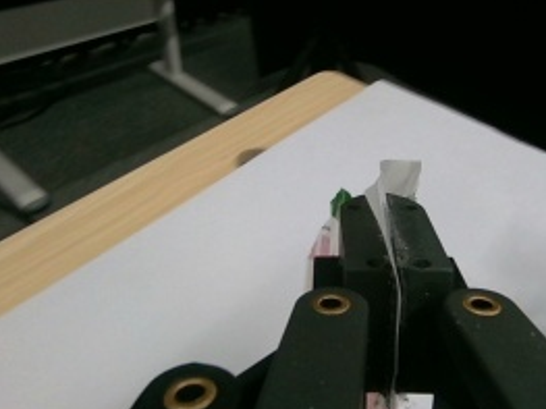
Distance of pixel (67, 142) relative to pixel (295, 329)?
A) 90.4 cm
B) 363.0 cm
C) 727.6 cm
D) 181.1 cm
D)

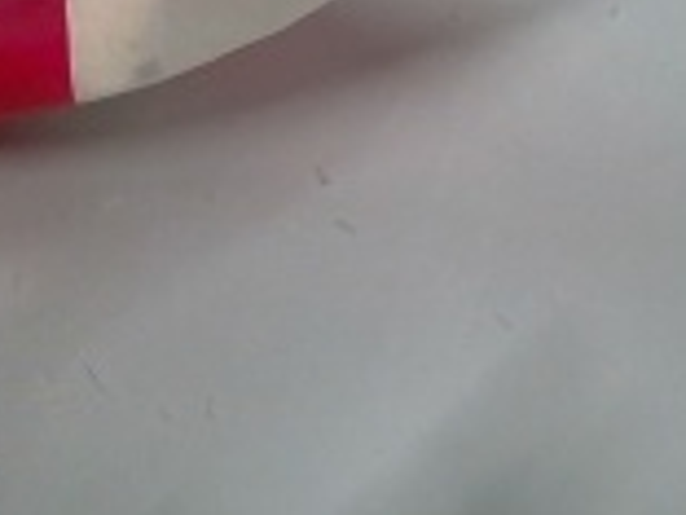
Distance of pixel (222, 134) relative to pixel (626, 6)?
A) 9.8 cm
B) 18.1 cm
A)

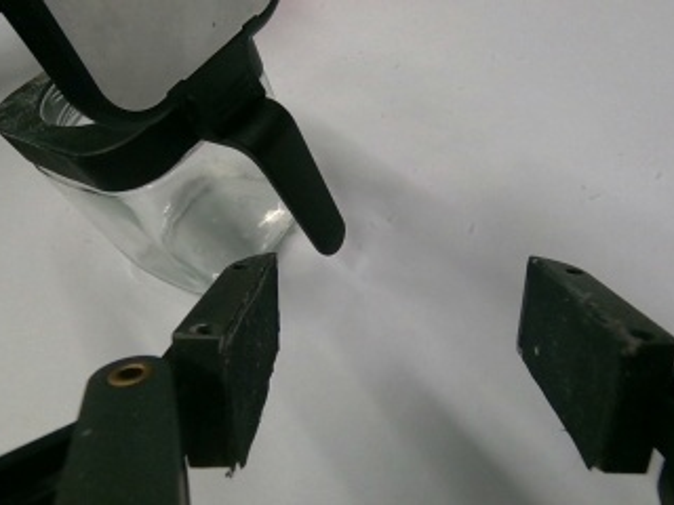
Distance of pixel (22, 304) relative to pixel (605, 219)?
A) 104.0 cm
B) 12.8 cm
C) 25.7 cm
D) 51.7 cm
C)

